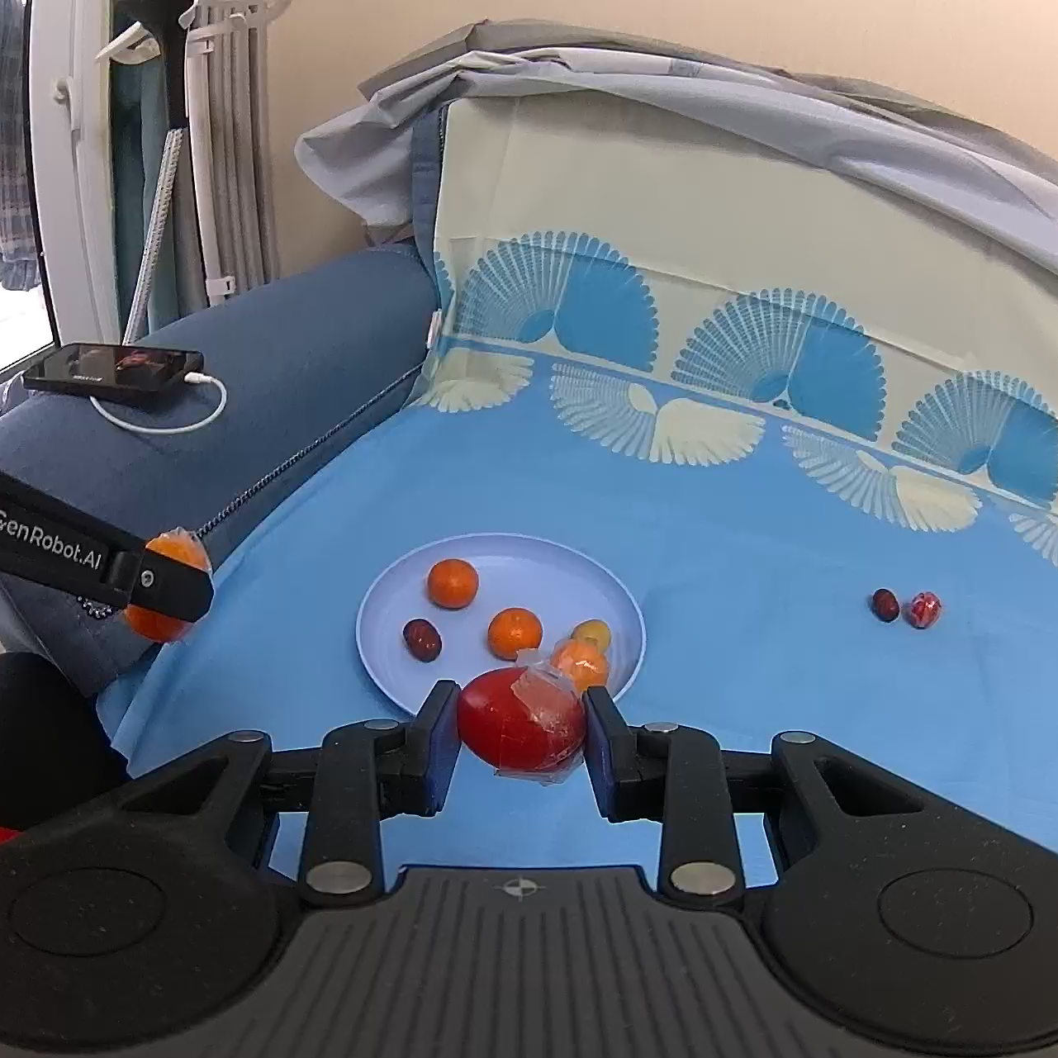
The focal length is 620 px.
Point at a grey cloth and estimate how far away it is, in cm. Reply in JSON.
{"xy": [360, 158], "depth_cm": 73.4}
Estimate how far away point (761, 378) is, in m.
0.716
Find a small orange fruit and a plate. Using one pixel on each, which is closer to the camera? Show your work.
Small orange fruit: pixel (516, 628), depth ≈ 41.9 cm
Plate: pixel (538, 576), depth ≈ 49.2 cm
Compare the depths: 41.9 < 49.2
Closer to the camera: small orange fruit
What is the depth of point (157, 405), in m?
0.404
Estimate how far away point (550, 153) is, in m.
0.672
